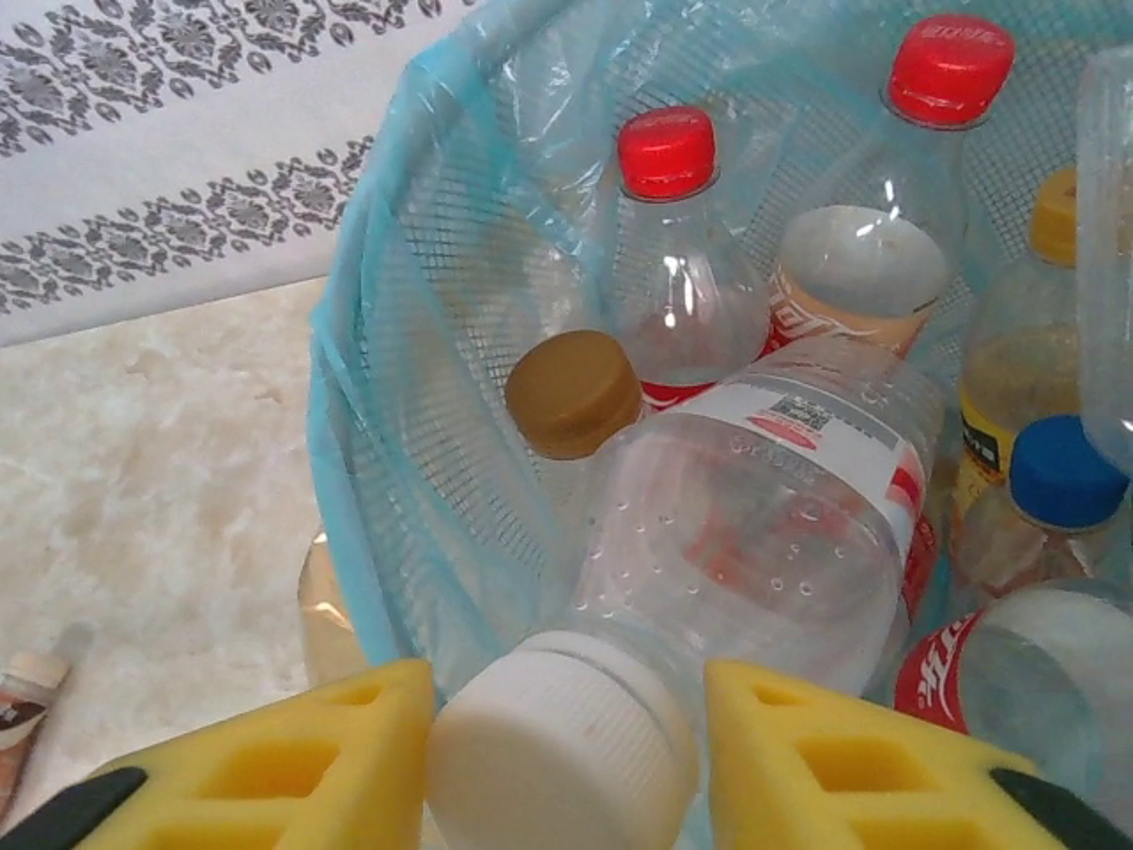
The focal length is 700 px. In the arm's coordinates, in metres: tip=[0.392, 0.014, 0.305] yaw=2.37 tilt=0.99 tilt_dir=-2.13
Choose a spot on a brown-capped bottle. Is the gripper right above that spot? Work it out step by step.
Brown-capped bottle: pixel (574, 395)
Going straight down, the gripper lands at: (571, 695)
Offset right in the picture ≈ -0.020 m
Offset up in the picture ≈ 0.092 m
Picture right, in the arm's axes = (cos(yaw), sin(yaw)) = (cos(2.37), sin(2.37)) = (-0.717, 0.697)
Picture up, in the arm's axes = (-sin(yaw), cos(yaw)) = (-0.697, -0.717)
Move = offset right · picture right + offset up · picture up = -0.020 · (-0.717, 0.697) + 0.092 · (-0.697, -0.717) = (-0.050, -0.080) m
New position = tip + move = (0.392, 0.014) + (-0.050, -0.080) = (0.342, -0.066) m
Length of the move = √((-0.050)² + (-0.080)²) = 0.094 m
Lined up (within 0.02 m)? 0.094 ≥ 0.02, so no
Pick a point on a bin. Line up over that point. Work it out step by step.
Bin: pixel (363, 381)
Going straight down, the gripper lands at: (571, 695)
Offset right in the picture ≈ -0.053 m
Offset up in the picture ≈ 0.070 m
Picture right, in the arm's axes = (cos(yaw), sin(yaw)) = (cos(2.37), sin(2.37)) = (-0.717, 0.697)
Picture up, in the arm's axes = (-sin(yaw), cos(yaw)) = (-0.697, -0.717)
Move = offset right · picture right + offset up · picture up = -0.053 · (-0.717, 0.697) + 0.070 · (-0.697, -0.717) = (-0.011, -0.087) m
New position = tip + move = (0.392, 0.014) + (-0.011, -0.087) = (0.381, -0.073) m
Length of the move = √((-0.011)² + (-0.087)²) = 0.088 m
Lined up already (within 0.02 m)? 0.088 ≥ 0.02, so no
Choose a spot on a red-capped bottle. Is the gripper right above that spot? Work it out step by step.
Red-capped bottle: pixel (668, 266)
Going straight down, the gripper lands at: (571, 695)
Offset right in the picture ≈ 0.008 m
Offset up in the picture ≈ 0.148 m
Picture right, in the arm's axes = (cos(yaw), sin(yaw)) = (cos(2.37), sin(2.37)) = (-0.717, 0.697)
Picture up, in the arm's axes = (-sin(yaw), cos(yaw)) = (-0.697, -0.717)
Move = offset right · picture right + offset up · picture up = 0.008 · (-0.717, 0.697) + 0.148 · (-0.697, -0.717) = (-0.109, -0.101) m
New position = tip + move = (0.392, 0.014) + (-0.109, -0.101) = (0.283, -0.087) m
Length of the move = √((-0.109)² + (-0.101)²) = 0.149 m
Lined up (within 0.02 m)? 0.149 ≥ 0.02, so no
